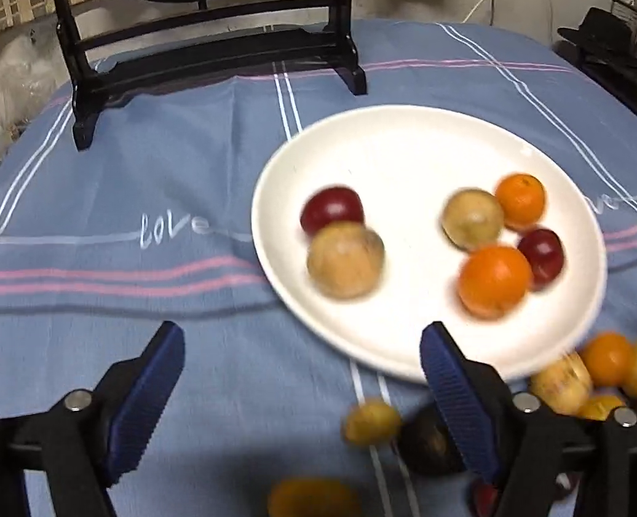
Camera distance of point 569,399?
Roughly 16.2 centimeters.
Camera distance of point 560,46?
Roughly 105.1 centimeters.
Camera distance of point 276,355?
Roughly 21.1 centimeters.
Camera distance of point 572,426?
Roughly 6.7 centimeters.
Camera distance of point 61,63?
Roughly 85.9 centimeters.
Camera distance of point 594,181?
Roughly 30.1 centimeters.
